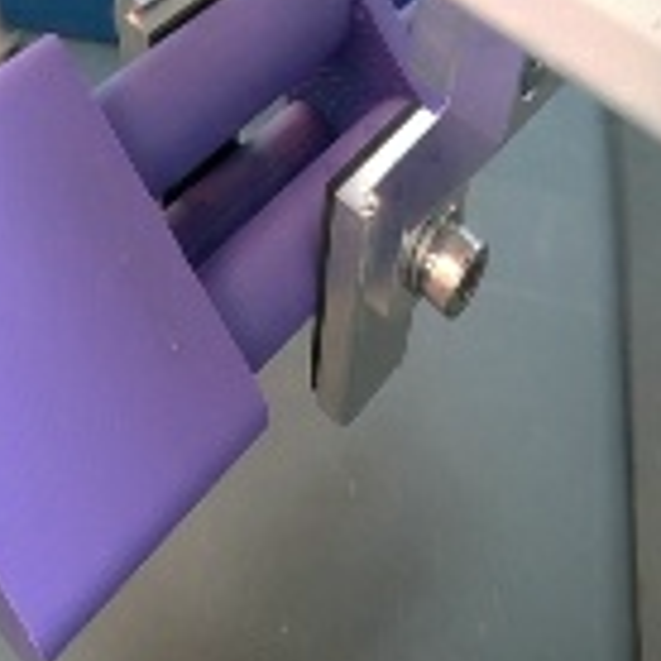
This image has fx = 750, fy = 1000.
Input: Tell me which of the spot at (280, 146) and the spot at (490, 620) sits nearer to the lens.
Output: the spot at (280, 146)
Input: Which is farther from the spot the photo was taken from, the spot at (543, 457) or the spot at (131, 332)?
Output: the spot at (543, 457)
Input: Is the spot at (328, 26) or is the spot at (304, 567) the farther one from the camera?
Output: the spot at (304, 567)
